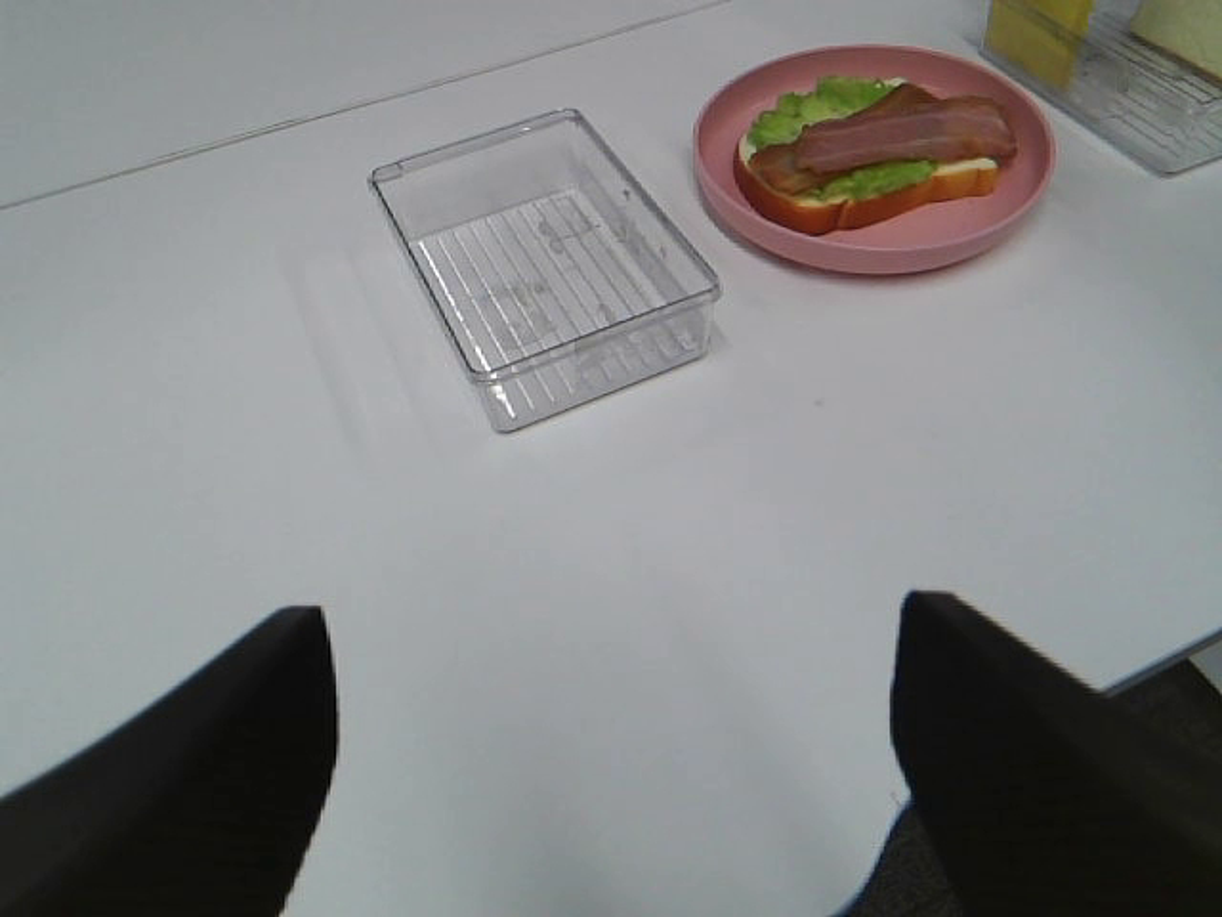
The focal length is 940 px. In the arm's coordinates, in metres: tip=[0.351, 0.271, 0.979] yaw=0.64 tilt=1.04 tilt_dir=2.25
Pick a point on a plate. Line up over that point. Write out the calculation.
Plate: at (879, 247)
Where the gripper would land: below the picture
Offset right in the picture ≈ 0.137 m
Offset up in the picture ≈ 0.338 m
Picture right, in the arm's axes = (cos(yaw), sin(yaw)) = (cos(0.64), sin(0.64)) = (0.802, 0.597)
Picture up, in the arm's axes = (-sin(yaw), cos(yaw)) = (-0.597, 0.802)
Move = offset right · picture right + offset up · picture up = 0.137 · (0.802, 0.597) + 0.338 · (-0.597, 0.802) = (-0.092, 0.353) m
Target = tip + move = (0.351, 0.271) + (-0.092, 0.353) = (0.259, 0.624) m
Distance to move = √((-0.092)² + 0.353²) = 0.365 m
Lined up already (within 0.02 m)? 0.365 ≥ 0.02, so no
